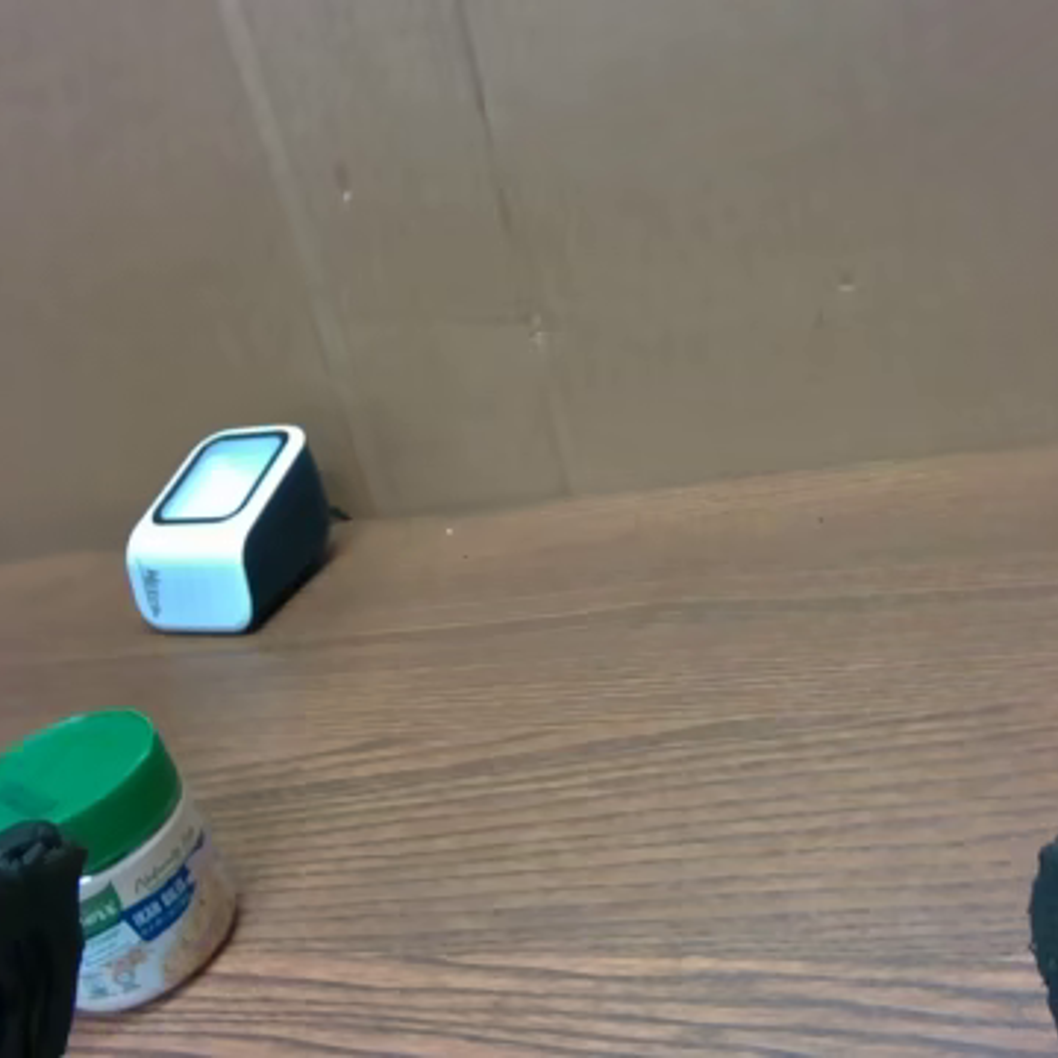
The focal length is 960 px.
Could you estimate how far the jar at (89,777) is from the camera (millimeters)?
~314mm.

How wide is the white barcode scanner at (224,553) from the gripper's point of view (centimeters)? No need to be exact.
~14cm.

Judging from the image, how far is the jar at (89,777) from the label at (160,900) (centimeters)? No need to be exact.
~5cm.

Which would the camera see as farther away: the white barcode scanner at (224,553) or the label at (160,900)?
The white barcode scanner.

